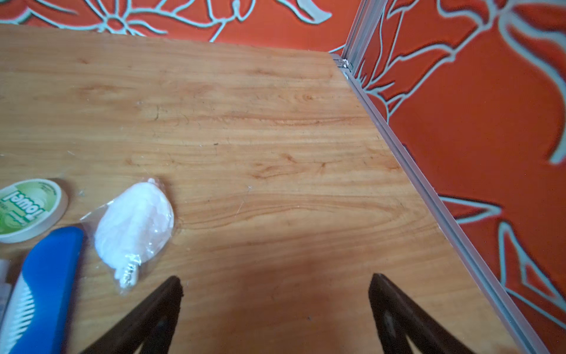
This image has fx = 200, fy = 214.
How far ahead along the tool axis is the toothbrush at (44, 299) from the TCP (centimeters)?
1.0 centimeters
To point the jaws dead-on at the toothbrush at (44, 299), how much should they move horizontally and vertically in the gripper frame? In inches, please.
Left: 5.4 inches / down: 1.0 inches
